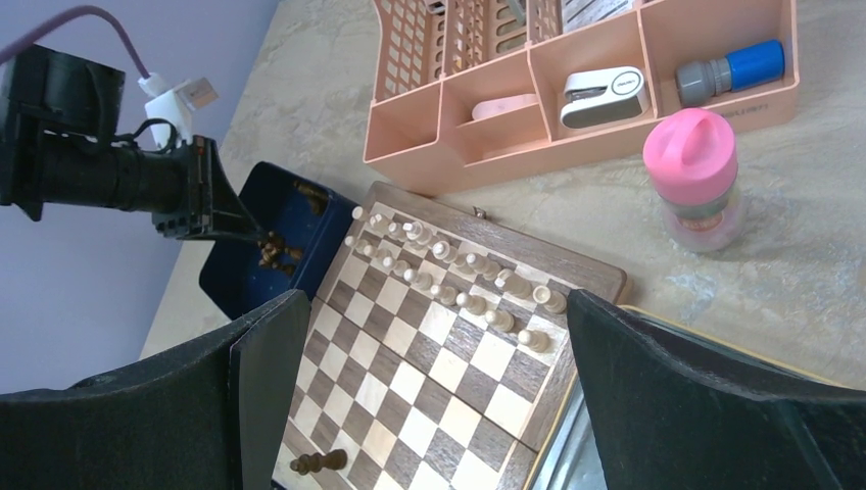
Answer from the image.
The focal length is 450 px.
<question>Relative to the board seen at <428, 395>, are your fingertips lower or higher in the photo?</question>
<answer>higher</answer>
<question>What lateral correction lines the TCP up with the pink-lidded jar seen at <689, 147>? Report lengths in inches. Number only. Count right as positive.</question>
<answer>4.8</answer>
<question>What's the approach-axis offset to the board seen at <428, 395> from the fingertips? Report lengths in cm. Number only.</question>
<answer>5.7</answer>
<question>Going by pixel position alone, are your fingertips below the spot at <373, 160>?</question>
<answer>yes</answer>
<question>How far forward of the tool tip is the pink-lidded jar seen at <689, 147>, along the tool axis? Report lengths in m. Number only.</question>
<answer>0.091</answer>
